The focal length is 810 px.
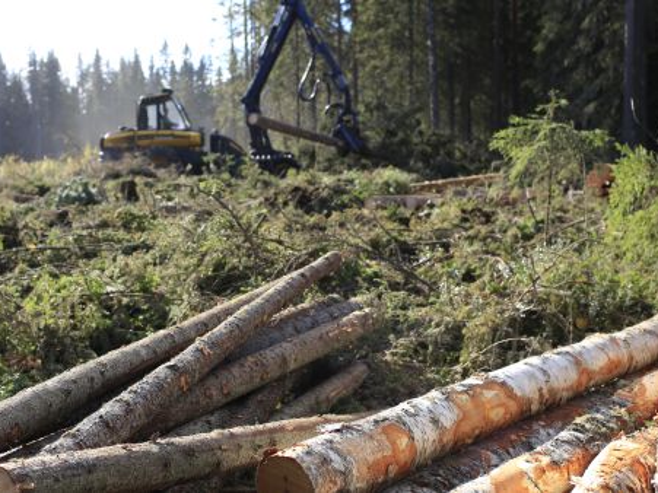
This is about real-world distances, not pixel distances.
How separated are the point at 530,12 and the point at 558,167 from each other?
84.0 feet

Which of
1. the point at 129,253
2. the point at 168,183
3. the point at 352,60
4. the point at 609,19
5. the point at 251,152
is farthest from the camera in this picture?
the point at 352,60

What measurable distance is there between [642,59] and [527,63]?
13107mm

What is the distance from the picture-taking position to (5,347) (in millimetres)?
6152

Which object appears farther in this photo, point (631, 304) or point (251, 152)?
point (251, 152)

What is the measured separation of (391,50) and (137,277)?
28.2 metres

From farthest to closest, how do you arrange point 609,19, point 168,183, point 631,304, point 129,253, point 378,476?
1. point 609,19
2. point 168,183
3. point 129,253
4. point 631,304
5. point 378,476

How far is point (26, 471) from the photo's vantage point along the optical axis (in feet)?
9.36

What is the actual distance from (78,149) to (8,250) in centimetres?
1777

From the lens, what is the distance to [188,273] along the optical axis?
7.83 metres

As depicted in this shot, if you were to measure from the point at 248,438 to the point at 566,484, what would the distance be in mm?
1473

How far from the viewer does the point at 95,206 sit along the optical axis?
41.7 feet

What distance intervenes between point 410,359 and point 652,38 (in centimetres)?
2227

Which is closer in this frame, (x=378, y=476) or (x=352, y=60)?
(x=378, y=476)

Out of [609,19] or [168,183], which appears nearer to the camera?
[168,183]

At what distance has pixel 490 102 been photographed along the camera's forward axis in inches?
1449

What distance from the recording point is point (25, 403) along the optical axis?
3855 millimetres

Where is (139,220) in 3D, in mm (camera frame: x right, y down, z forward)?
(-2611, -352, 11013)

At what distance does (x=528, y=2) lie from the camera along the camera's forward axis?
3258 centimetres

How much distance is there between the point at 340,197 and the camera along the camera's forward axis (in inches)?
501

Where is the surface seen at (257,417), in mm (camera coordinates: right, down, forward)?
(-422, 1012, 4758)

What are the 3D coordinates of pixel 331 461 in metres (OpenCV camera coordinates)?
(0.01, 0.86, 3.22)

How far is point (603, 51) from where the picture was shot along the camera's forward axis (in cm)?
2507
